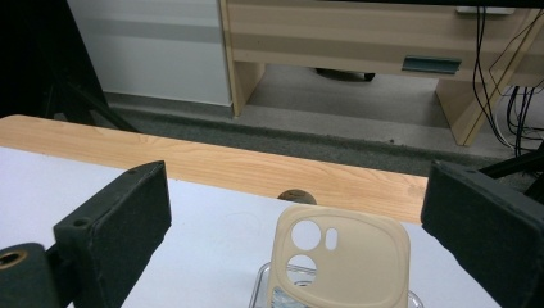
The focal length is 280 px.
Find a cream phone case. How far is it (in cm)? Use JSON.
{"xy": [340, 255], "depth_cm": 16.7}
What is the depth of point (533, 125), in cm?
130.9
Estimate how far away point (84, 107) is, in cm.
138.9
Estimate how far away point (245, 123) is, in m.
1.553
